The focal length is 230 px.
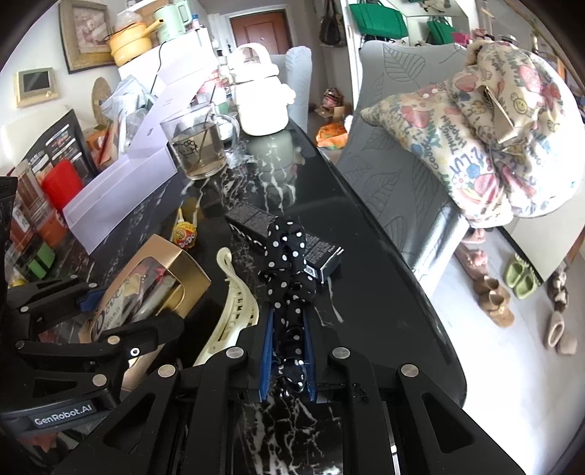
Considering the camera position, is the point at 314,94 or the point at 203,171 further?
the point at 314,94

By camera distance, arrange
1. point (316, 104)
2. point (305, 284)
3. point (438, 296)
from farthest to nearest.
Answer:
point (316, 104), point (438, 296), point (305, 284)

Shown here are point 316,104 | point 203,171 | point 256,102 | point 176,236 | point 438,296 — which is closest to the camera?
point 176,236

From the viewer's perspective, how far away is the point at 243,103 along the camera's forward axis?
35.5 cm

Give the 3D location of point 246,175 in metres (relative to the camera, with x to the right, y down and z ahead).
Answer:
(-0.058, -0.104, 0.302)

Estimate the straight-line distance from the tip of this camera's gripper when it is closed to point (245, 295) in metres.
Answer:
0.033

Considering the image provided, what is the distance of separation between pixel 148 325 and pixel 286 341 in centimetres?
7.5

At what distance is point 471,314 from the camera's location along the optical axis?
2.461ft

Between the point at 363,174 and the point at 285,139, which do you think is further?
the point at 363,174

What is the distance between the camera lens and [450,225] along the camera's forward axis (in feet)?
0.835

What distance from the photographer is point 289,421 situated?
0.343 feet

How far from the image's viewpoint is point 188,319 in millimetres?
164

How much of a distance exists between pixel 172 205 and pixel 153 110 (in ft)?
1.189

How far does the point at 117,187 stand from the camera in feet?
0.912

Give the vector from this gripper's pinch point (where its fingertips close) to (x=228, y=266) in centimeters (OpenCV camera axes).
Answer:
(-4.7, -2.3, 4.1)

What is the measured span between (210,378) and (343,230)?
16.9 centimetres

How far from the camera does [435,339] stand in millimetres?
119

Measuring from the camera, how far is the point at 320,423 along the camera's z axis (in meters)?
0.101

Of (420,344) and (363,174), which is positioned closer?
(420,344)

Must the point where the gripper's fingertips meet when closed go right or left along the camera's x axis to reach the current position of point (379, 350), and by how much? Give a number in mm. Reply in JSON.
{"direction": "right", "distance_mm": 58}

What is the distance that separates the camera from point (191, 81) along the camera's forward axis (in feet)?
1.186

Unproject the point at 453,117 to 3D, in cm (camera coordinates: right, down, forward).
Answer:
(19.1, -15.1, 17.2)

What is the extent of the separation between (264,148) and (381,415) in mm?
394

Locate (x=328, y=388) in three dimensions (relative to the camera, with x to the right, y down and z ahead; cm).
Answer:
(1.4, 4.8, 6.6)

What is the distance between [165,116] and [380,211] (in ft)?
1.577

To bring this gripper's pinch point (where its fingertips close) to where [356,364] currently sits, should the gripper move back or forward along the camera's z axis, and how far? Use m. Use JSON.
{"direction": "back", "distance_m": 0.058}

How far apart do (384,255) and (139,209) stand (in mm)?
360
